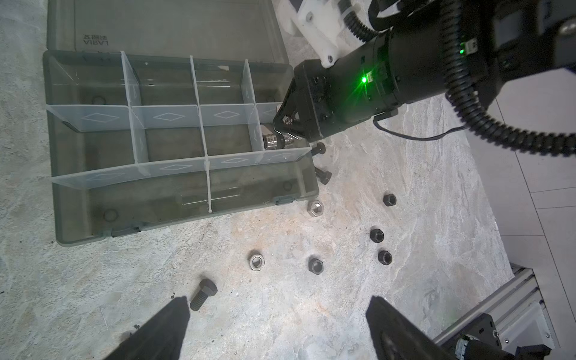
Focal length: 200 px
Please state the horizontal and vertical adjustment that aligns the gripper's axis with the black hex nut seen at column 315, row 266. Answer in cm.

6.2 right, 15.7 down

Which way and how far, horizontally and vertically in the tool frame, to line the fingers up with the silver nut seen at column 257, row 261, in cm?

2.9 left, 13.3 down

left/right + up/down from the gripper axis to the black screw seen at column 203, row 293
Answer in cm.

9.4 left, 13.6 down

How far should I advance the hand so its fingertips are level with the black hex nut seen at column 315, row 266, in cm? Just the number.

17.6

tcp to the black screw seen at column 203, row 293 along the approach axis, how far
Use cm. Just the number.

11.5

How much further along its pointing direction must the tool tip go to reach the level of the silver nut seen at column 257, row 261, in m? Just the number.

0.162

